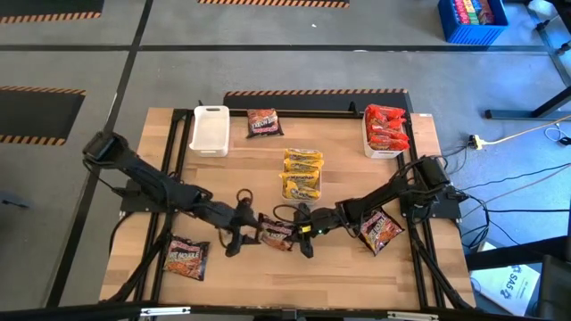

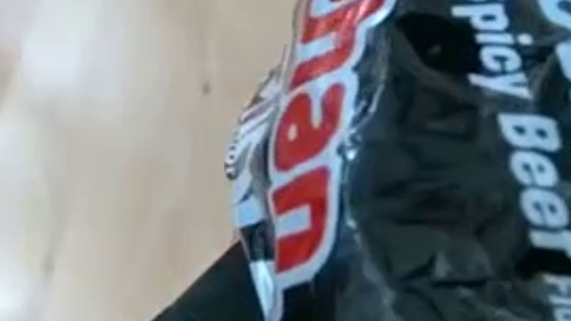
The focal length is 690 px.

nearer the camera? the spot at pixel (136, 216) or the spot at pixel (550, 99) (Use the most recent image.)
The spot at pixel (550, 99) is closest.
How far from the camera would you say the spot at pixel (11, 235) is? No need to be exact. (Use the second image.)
Somewhere near 9 in.
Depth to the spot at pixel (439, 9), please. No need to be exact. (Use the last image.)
Its depth is about 3 in.
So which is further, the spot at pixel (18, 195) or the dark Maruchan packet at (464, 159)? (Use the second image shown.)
Farther: the spot at pixel (18, 195)
